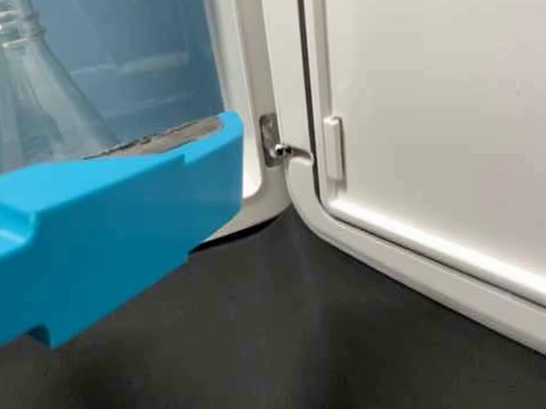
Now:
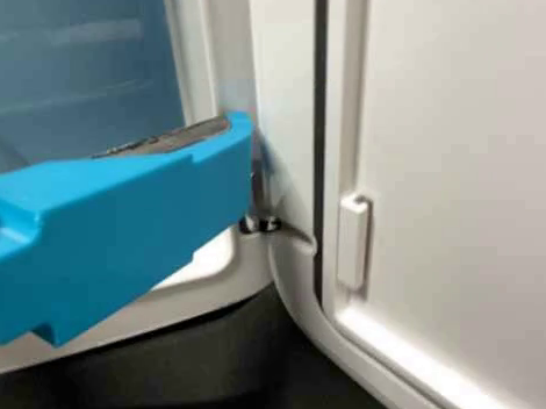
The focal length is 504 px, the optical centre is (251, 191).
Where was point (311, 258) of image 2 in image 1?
[311, 168]
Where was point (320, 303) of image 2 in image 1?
[319, 200]
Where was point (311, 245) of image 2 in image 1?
[310, 159]
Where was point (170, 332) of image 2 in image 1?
[223, 240]
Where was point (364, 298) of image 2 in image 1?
[345, 187]
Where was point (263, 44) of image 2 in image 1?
[271, 33]
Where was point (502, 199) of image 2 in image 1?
[402, 96]
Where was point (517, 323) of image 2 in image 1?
[421, 170]
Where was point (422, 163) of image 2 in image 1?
[363, 86]
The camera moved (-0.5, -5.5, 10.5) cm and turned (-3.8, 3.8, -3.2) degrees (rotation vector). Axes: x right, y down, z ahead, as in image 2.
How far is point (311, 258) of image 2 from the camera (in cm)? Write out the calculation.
In image 1: (311, 168)
Lens distortion: small
Corrected for the turn = (311, 168) rotated by (3.8, -3.8, 3.2) degrees = (280, 137)
Parallax in y = 137 - 258 = -121 px
Pixels from centre = 137 - 191 = -54 px
Depth = (focal length * move down - pixels from centre * move ahead) / parallax = (504 * (-5.5) - (-54) * 10.5) / (-121) = (-2772 - (-567)) / (-121) = -2205 / (-121) = 18.2 cm
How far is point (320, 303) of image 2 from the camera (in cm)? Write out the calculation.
In image 1: (319, 200)
Lens distortion: small
Corrected for the turn = (319, 200) rotated by (3.8, -3.8, 3.2) degrees = (286, 169)
Parallax in y = 169 - 303 = -134 px
Pixels from centre = 169 - 191 = -22 px
Depth = (focal length * move down - pixels from centre * move ahead) / parallax = (504 * (-5.5) - (-22) * 10.5) / (-134) = (-2772 - (-231)) / (-134) = -2541 / (-134) = 19.0 cm
